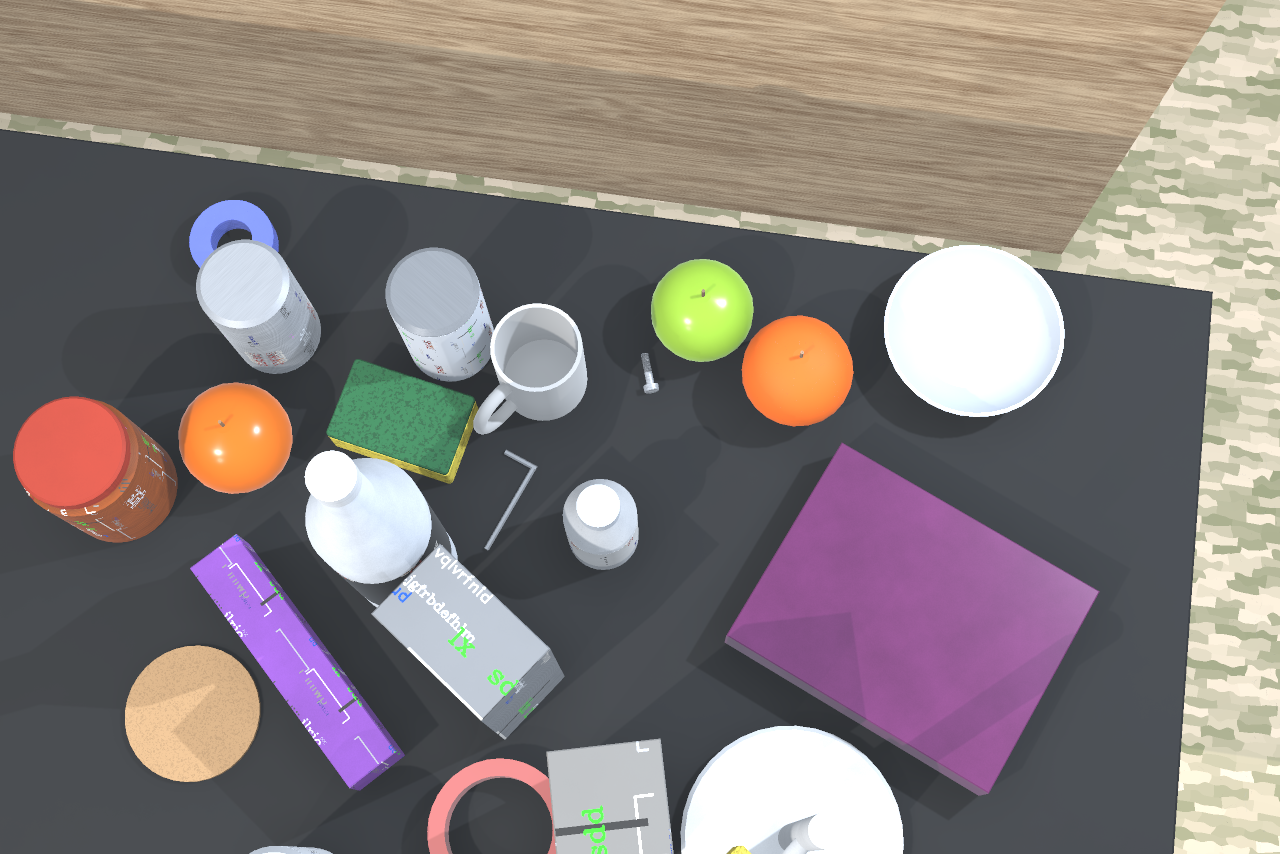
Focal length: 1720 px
**Question:** Seen from the camera, which is farther off, the point at column 305, row 451 or the point at column 966, row 50?
**Answer:** point at column 966, row 50

**Question:** Depth estimate for the bowl located at column 974, row 330, please. I need it in metres. Just the number.
**Answer:** 1.31

**Question:** At what distance from the camera does the box located at column 912, row 619 appear in metres? Just the number.
**Answer:** 1.22

**Question:** In this picture, how far from the camera is the mug located at column 534, row 362 in metres? Just the number.
**Answer:** 1.31

**Question:** Is it the case that the point at column 293, row 567 lies farther from the camera than the point at column 425, row 516? Return a boolean.
**Answer:** True

**Question:** Please report the distance between the lens and the can located at column 440, row 313. I need it in metres. Just the number.
**Answer:** 1.20

**Question:** Please compute the straight-line distance between the box located at column 912, row 619 and the mug located at column 534, row 362. I need it in metres. Just the number.
**Answer:** 0.34

